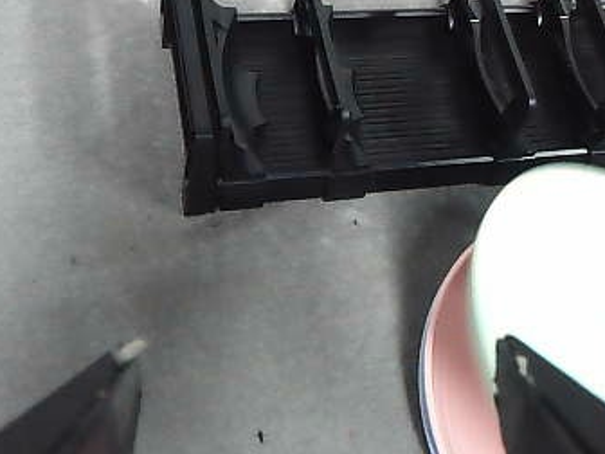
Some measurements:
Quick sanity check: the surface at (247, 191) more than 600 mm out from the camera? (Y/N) N
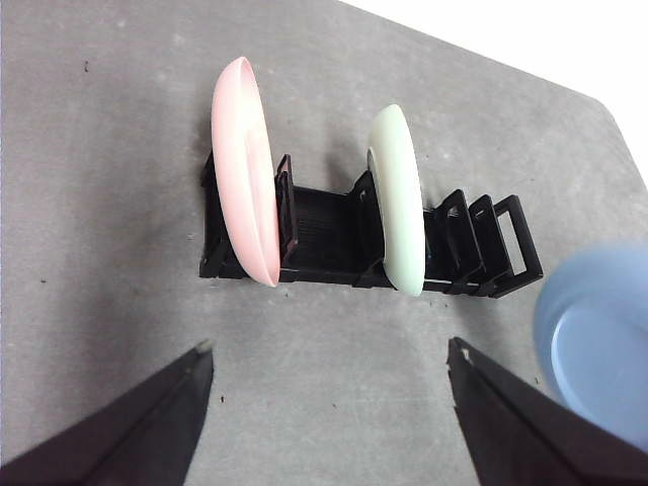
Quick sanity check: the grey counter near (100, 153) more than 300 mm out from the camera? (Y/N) Y
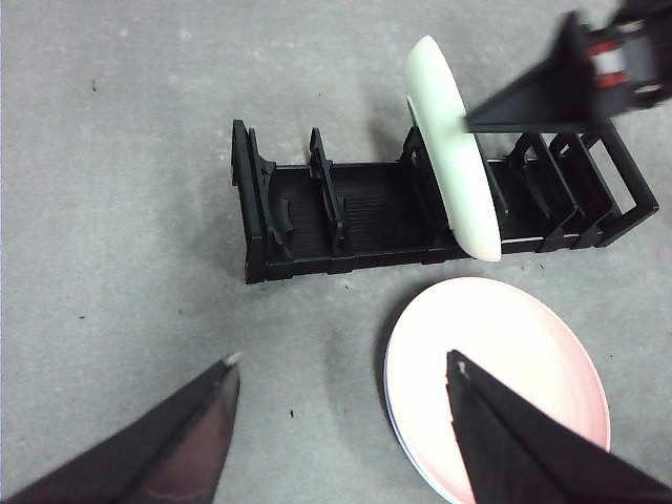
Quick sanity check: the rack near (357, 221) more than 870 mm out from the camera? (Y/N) N
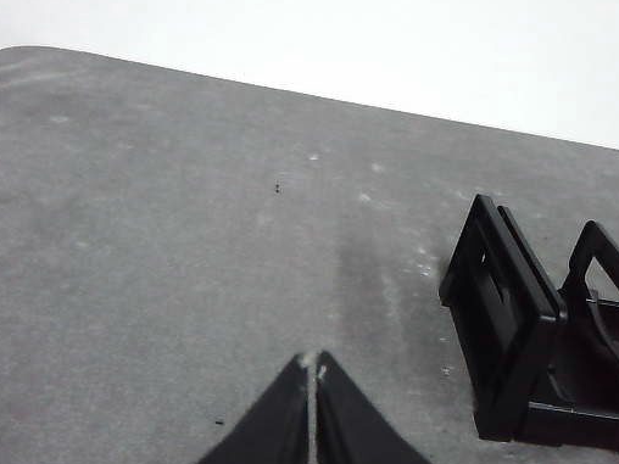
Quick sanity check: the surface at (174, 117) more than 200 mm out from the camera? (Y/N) Y
